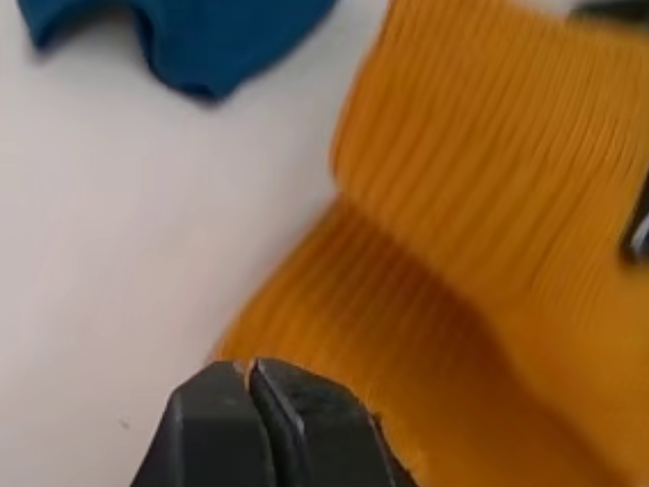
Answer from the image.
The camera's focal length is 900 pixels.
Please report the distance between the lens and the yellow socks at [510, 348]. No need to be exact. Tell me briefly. The camera is 15 cm from the yellow socks at [510, 348].
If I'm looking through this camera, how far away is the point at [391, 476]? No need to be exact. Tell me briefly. It's roughly 7 cm from the lens.
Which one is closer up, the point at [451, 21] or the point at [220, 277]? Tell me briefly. Should be the point at [451, 21].
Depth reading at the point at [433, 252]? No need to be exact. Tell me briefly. It's 14 cm away.
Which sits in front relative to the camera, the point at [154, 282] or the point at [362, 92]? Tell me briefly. Should be the point at [362, 92].
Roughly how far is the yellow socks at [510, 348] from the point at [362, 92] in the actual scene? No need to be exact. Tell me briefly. Somewhere around 5 cm.
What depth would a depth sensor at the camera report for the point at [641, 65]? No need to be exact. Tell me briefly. Maybe 14 cm.
